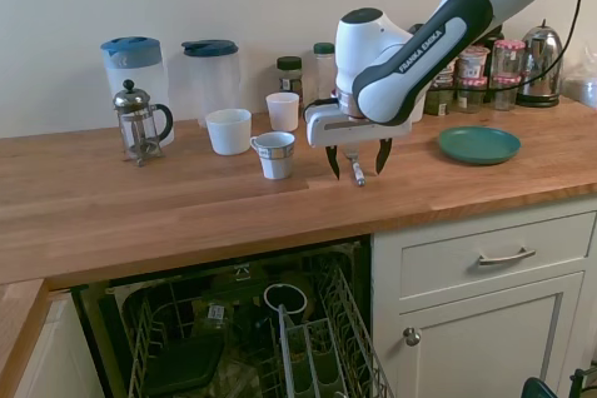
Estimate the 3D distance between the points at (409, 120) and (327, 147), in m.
0.164
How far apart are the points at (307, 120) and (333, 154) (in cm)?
9.4
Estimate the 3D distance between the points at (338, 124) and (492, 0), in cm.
38.2
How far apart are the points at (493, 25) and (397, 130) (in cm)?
34.4
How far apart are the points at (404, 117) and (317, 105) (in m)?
0.211
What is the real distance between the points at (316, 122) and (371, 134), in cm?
11.2
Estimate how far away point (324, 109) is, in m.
0.900
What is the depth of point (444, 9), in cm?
63.4
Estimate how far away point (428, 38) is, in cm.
65.5
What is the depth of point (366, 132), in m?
0.935
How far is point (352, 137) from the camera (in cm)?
93.6
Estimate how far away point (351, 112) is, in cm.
87.4
